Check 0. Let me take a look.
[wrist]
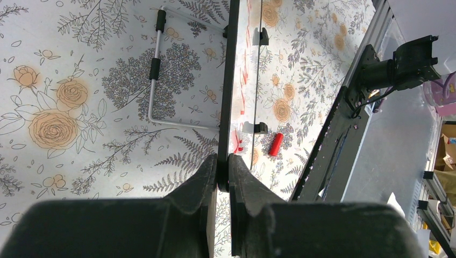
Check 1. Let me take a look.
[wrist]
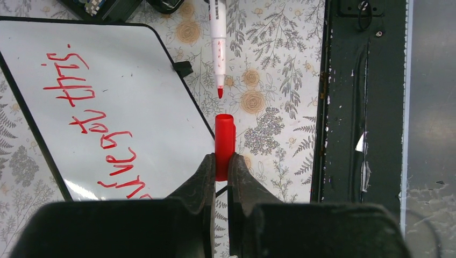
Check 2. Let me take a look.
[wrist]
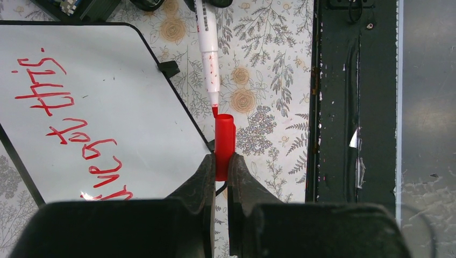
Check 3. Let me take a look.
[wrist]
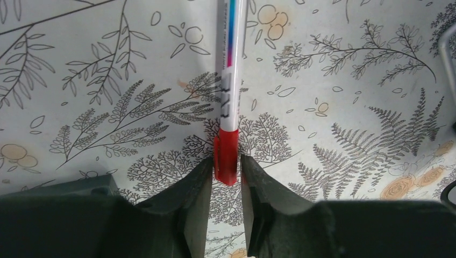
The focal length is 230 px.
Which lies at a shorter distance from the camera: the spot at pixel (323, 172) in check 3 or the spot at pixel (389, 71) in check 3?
The spot at pixel (389, 71) in check 3.
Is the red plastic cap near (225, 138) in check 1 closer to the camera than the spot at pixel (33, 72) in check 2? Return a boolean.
True
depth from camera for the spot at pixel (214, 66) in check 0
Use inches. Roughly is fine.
13 inches.
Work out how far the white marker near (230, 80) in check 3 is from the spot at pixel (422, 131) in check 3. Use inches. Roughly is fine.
7 inches.
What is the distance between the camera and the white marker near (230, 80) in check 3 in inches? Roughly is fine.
5 inches.
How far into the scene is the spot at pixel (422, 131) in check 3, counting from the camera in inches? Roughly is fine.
8 inches.
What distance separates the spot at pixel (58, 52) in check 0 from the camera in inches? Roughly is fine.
9 inches.
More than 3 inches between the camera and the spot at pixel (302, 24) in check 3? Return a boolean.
True
